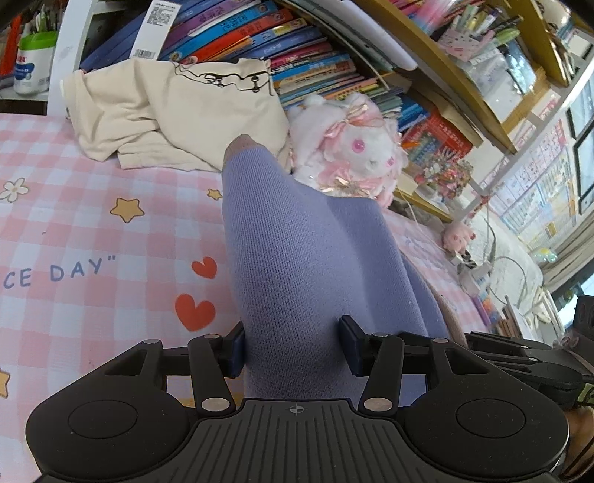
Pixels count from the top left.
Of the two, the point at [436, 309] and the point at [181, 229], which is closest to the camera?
The nearer one is the point at [436, 309].
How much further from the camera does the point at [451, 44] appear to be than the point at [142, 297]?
137 millimeters behind.
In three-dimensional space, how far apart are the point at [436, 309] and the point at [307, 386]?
Somewhere around 124 millimeters.
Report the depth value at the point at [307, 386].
About 120 millimeters from the camera.
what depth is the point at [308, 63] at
It's about 369 millimeters away.
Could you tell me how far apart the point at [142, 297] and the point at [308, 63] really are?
~410 millimeters
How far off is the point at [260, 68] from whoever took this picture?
It's about 342 millimeters away.
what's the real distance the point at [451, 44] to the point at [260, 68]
Just about 343 millimeters.
